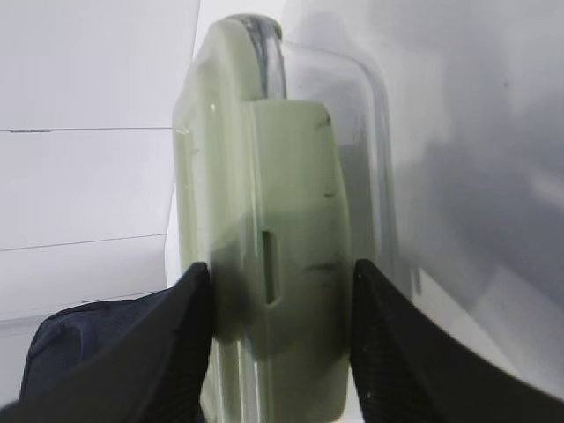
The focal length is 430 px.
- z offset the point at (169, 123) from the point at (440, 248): 479 mm.
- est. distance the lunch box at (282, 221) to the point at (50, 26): 446 mm.
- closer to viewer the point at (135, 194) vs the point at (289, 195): The point at (289, 195).
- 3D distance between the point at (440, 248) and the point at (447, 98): 43 mm.
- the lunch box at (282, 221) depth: 94 mm.
